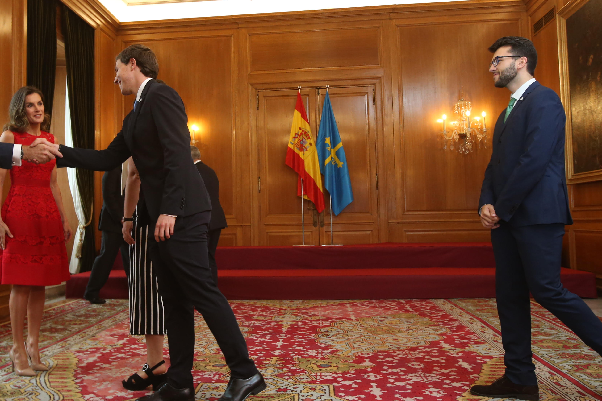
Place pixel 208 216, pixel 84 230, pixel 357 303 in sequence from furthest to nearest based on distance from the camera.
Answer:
1. pixel 84 230
2. pixel 357 303
3. pixel 208 216

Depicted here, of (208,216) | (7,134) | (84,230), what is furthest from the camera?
(84,230)

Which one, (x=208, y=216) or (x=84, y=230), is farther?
(x=84, y=230)

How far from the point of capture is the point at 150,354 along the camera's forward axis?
284cm

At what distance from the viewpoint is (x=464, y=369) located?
10.5 ft

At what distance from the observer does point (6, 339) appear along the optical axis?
401cm

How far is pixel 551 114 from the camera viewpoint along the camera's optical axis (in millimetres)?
2558

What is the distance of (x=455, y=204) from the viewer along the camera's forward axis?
8.08m

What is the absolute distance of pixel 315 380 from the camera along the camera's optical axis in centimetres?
297

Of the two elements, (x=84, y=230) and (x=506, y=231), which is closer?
(x=506, y=231)

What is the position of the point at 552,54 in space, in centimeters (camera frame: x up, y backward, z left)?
(182, -728, -311)

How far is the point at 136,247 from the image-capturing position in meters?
2.81

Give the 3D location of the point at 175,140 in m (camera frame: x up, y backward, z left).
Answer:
(0.26, -2.36, 0.54)

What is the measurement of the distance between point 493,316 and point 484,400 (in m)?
2.38

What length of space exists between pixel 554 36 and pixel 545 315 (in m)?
3.87

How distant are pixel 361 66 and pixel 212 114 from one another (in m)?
2.29

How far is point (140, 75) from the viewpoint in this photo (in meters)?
2.55

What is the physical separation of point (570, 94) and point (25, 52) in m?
5.97

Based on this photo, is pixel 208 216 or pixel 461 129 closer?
pixel 208 216

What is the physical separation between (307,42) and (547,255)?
248 inches

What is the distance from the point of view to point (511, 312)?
8.95 ft

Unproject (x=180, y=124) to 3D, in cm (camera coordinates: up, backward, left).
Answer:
(33, -241, 52)

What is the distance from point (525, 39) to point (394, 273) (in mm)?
3947
